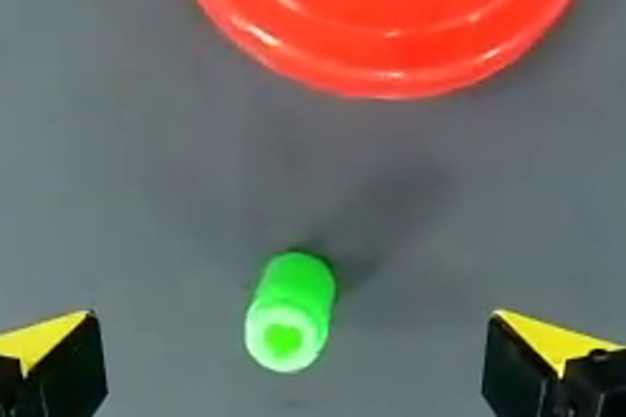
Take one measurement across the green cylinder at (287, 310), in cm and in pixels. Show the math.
True span ≈ 2.3 cm
Endpoints: (254, 300), (328, 324)
Apparent span = √((328 − 254)² + (324 − 300)²) = 78 px
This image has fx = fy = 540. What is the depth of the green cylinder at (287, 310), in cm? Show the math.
Depth = focal length × true span ÷ apparent span = 540 × 2.3 ÷ 78 = 15.9 cm
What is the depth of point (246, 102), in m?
0.199
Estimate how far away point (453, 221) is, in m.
0.194
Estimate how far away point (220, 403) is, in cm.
19.9
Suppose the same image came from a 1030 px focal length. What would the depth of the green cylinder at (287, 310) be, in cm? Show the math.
Depth = focal length × true span ÷ apparent span = 1030 × 2.3 ÷ 78 = 30.4 cm
